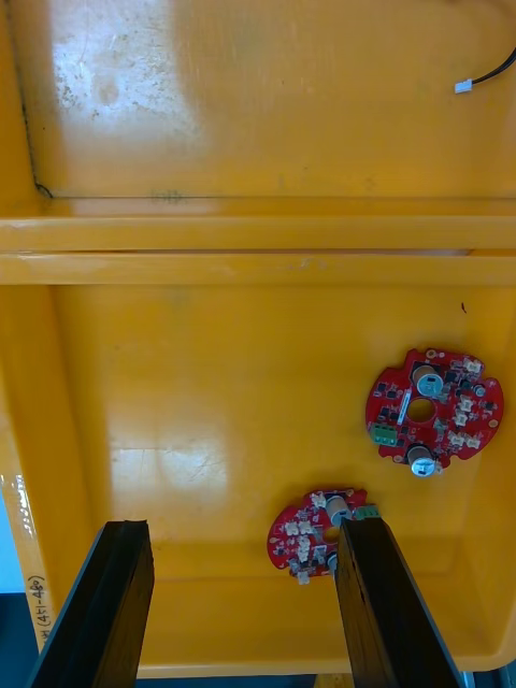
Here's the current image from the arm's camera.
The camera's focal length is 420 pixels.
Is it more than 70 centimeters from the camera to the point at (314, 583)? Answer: No
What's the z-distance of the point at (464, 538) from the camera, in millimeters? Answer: 344 millimeters
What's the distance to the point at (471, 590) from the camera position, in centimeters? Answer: 33.7 centimeters
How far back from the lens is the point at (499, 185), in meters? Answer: 0.251 meters
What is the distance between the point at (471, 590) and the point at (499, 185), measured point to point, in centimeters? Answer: 31.0 centimeters
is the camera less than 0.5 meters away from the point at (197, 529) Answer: Yes
